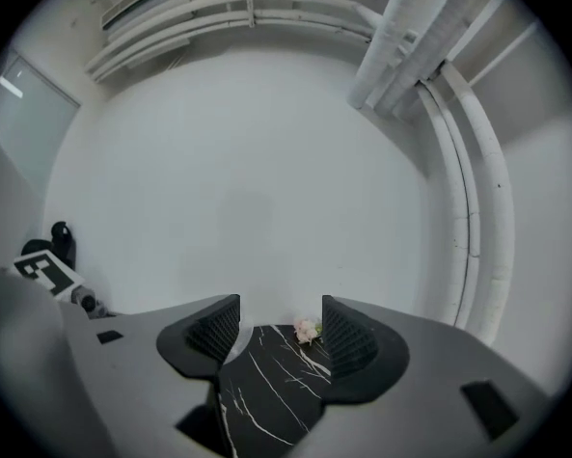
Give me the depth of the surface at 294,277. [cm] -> About 66.7 cm.
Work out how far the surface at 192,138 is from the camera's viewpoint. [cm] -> Approximately 67.3 cm.
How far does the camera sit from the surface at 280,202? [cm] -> Maybe 68.2 cm.
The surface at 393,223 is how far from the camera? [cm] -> 71.5 cm.
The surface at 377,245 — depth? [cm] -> 70.3 cm or so.
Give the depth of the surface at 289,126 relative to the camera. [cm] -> 71.2 cm.
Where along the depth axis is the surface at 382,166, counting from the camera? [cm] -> It's 73.5 cm away.
